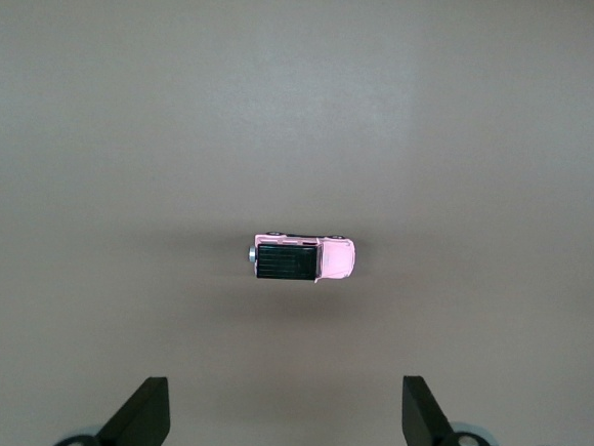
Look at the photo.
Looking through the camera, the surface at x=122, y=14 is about 0.472 m away.
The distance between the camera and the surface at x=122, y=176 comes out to 0.502 m.
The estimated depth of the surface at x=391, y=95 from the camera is 0.490 m.
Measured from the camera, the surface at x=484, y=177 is 0.508 m away.
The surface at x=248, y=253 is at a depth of 0.521 m.
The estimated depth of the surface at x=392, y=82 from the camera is 0.488 m.
